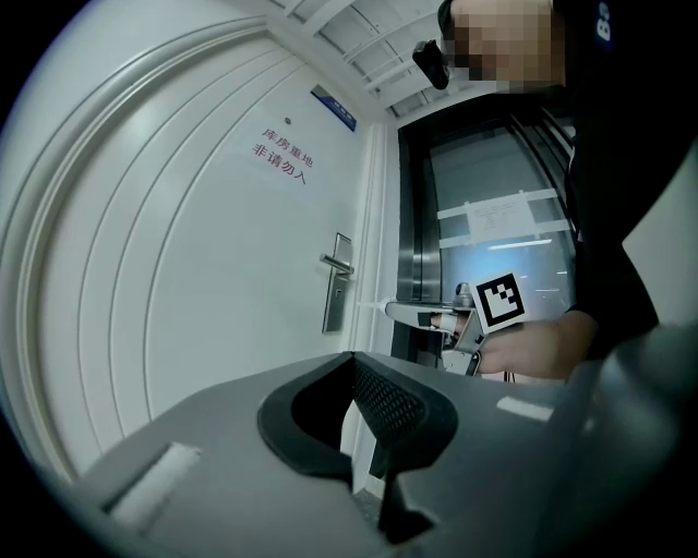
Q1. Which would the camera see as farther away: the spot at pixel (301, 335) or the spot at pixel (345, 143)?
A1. the spot at pixel (345, 143)

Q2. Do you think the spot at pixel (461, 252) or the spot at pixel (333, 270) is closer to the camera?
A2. the spot at pixel (333, 270)

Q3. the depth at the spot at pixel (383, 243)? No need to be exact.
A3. 70cm

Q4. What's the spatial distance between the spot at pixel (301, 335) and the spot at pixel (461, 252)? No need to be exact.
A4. 81cm

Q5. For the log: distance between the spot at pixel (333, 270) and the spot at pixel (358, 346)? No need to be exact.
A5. 27cm

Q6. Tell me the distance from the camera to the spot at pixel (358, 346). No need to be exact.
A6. 53cm

